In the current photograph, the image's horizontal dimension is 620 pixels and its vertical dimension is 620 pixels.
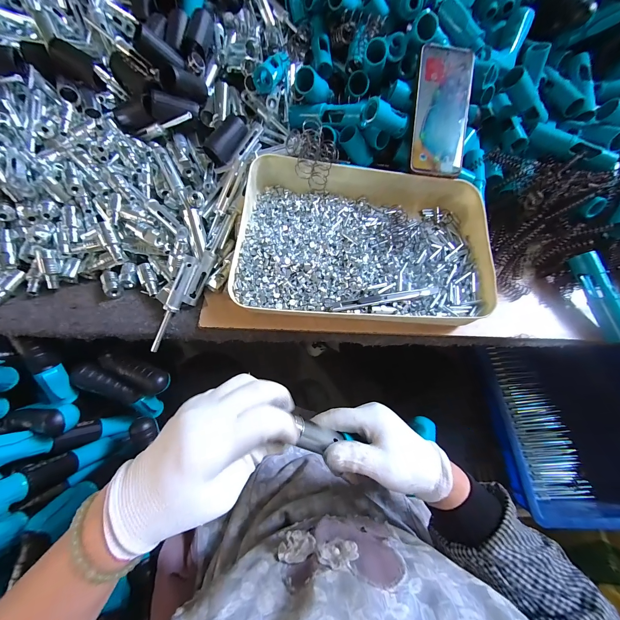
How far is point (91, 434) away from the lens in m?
0.417

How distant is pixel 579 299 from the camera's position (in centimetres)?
37.0

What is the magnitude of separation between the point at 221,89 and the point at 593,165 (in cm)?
55.0

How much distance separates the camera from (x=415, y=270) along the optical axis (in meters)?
0.357

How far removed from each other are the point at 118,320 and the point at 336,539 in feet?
1.174

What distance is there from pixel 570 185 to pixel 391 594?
50.5 centimetres

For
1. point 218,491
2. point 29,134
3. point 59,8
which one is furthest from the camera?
point 59,8

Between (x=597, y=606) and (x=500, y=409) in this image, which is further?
(x=500, y=409)

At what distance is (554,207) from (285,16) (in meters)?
0.531

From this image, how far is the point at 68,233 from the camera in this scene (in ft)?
1.194

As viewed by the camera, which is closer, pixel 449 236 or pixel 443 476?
pixel 443 476

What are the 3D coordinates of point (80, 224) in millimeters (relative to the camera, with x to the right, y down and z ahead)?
(-321, -120, 373)

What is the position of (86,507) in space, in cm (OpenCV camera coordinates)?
(-15.9, 14.1, 19.0)

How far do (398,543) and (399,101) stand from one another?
0.512 metres

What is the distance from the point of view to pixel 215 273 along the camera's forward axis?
354 mm

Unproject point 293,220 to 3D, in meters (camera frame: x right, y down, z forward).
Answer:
(-0.024, -0.128, 0.381)

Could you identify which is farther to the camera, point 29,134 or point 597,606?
point 29,134

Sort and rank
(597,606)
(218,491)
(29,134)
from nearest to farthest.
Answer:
(218,491) → (597,606) → (29,134)

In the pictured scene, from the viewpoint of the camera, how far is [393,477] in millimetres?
230

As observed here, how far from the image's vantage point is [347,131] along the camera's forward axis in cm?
37.4

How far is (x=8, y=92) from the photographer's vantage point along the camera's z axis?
0.373 meters

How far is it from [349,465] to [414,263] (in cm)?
26.0

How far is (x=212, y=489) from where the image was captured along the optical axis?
17.7 cm
